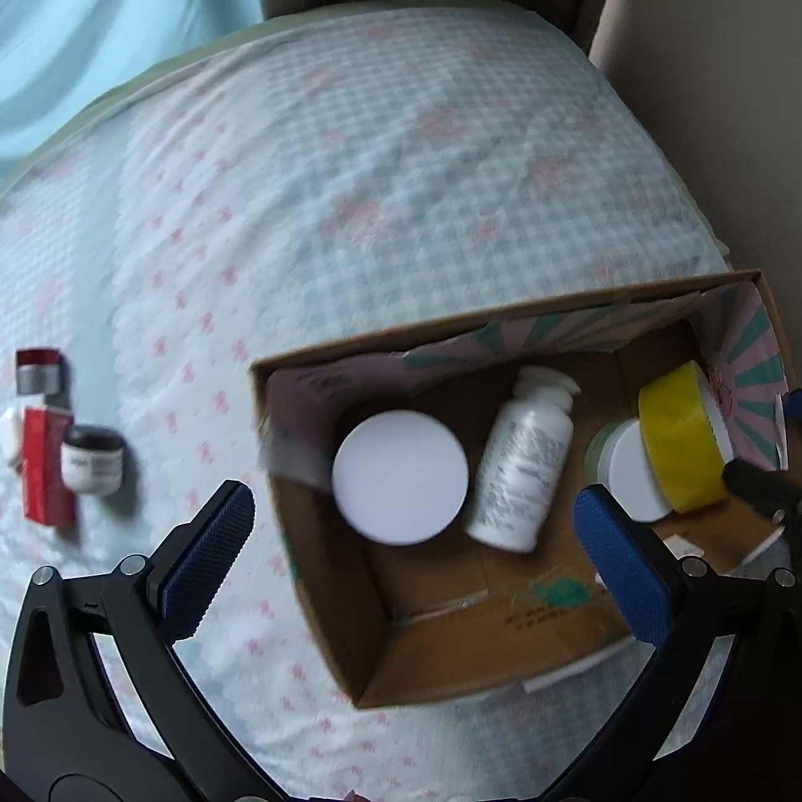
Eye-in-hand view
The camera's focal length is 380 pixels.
How far from the camera would you say the cardboard box at column 444, row 616 is (centimetres)?
about 20.3 cm
width check, the round white-lidded jar at column 400, row 469 vs 5 cm: is it wider
Reply YES or NO.
YES
How far away from the viewer does the white bottle at column 530, row 438 sit (centimetres)?
about 20.2 cm
